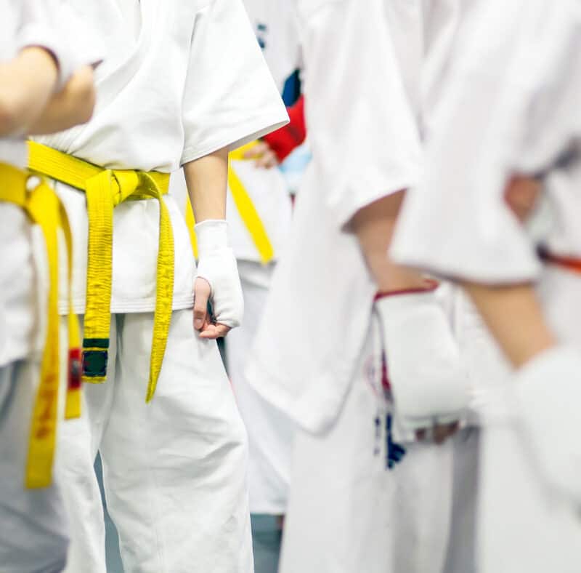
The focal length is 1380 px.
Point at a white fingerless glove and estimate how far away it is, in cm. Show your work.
Pixel: (422, 361)
Endpoints: (406, 294), (438, 423)
Apparent size = sqrt((438 - 406)^2 + (423 - 294)^2) = 133 px
Physical size ≈ 17.2 cm
Distance = focal length * physical size / apparent size = 1380 * 17.2 / 133 = 178.5 cm
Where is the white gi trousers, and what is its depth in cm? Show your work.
Pixel: (254, 406)
Endpoints: (243, 260), (271, 513)
Apparent size = sqrt((271 - 243)^2 + (513 - 260)^2) = 255 px
Physical size ≈ 68.8 cm
Distance = focal length * physical size / apparent size = 1380 * 68.8 / 255 = 372.3 cm
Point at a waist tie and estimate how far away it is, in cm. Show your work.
Pixel: (101, 251)
Endpoints: (94, 166), (147, 401)
Apparent size = sqrt((147 - 94)^2 + (401 - 166)^2) = 241 px
Physical size ≈ 38.8 cm
Distance = focal length * physical size / apparent size = 1380 * 38.8 / 241 = 222.2 cm
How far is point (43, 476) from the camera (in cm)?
191.2
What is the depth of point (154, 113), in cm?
230.6
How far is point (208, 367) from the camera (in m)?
2.406
